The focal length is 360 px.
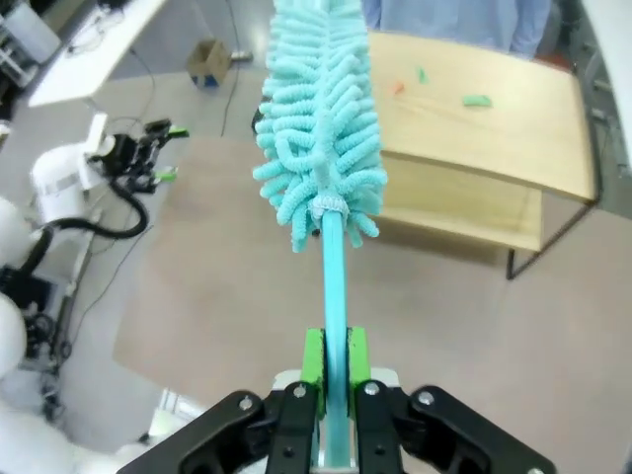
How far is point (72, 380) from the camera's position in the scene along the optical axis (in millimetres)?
1443

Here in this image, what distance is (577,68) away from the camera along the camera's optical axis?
0.322 m

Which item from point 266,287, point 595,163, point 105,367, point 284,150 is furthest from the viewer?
point 105,367

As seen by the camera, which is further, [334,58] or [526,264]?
[526,264]

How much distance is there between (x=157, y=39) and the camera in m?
1.959

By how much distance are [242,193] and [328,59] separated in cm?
67.8

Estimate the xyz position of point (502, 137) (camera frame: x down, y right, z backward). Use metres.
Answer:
(-0.117, 0.209, -0.333)

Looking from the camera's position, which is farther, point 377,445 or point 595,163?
point 595,163

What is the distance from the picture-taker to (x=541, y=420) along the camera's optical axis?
478 mm

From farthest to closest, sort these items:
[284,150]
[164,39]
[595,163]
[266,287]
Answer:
[164,39] > [266,287] > [595,163] > [284,150]

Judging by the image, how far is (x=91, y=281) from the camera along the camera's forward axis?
157.8cm

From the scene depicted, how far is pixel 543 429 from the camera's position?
0.471 meters

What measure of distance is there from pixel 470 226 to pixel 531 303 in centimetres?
22.3

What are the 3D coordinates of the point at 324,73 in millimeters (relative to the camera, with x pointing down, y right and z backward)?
(-83, 9, -158)

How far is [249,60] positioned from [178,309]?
4.679ft

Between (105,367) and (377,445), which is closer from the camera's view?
(377,445)

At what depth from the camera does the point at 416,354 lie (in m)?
0.594

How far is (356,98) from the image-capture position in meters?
0.154

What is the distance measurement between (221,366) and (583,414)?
713 mm

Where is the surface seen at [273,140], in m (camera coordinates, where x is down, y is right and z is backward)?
(-0.049, -0.015, -0.162)

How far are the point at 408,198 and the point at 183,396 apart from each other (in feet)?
1.985

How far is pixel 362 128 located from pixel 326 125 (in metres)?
0.018

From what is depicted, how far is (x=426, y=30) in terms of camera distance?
65.8 cm
